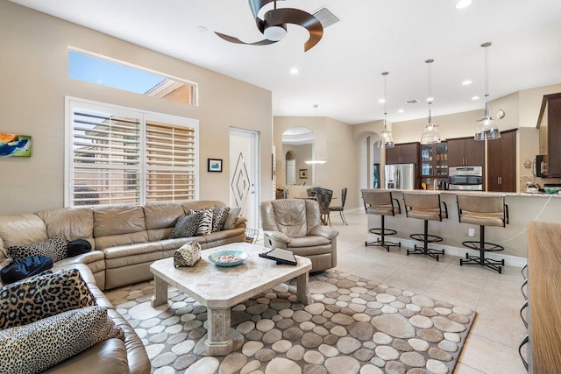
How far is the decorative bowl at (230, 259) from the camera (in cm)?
252.9
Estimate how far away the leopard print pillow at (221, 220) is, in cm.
394.5
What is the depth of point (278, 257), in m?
2.546
